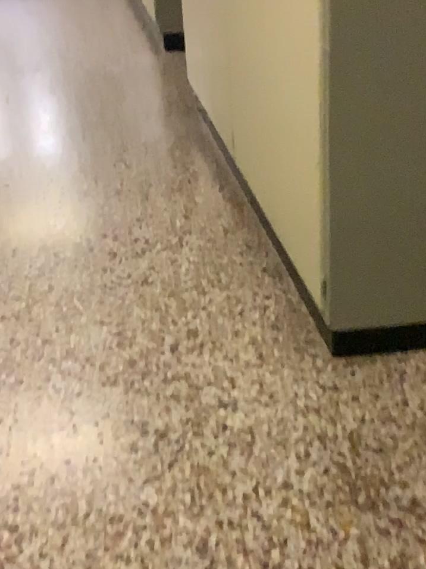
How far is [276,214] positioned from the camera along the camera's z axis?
2927 mm

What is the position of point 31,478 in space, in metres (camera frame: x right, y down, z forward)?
(-0.43, 0.46, 2.20)

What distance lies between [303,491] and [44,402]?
30.8 inches

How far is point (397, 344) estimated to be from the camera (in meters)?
2.58

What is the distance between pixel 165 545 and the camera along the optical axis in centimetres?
196

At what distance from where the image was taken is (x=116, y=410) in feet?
7.96

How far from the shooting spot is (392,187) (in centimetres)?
239

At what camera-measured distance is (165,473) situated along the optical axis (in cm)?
218

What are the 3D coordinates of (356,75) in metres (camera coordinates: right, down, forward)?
(0.34, -0.49, 2.26)

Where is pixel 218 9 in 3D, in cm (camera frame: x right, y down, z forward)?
(2, -98, 343)

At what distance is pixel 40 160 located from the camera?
4270 millimetres

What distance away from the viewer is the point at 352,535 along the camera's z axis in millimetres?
1940

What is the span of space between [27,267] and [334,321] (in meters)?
1.22

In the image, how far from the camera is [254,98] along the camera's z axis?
2994mm
